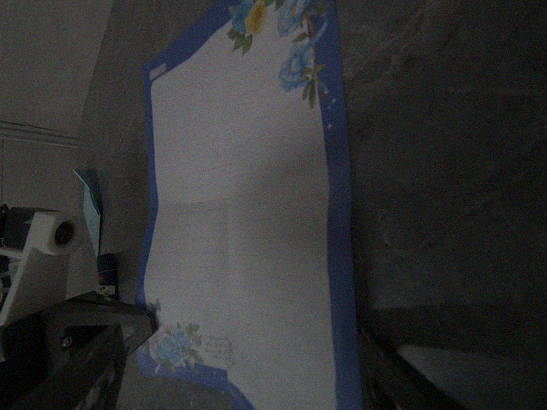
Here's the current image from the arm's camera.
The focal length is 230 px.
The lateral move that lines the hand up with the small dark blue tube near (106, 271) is 8.1 inches to the left.
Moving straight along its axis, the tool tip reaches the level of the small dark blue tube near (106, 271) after 8.9 inches.
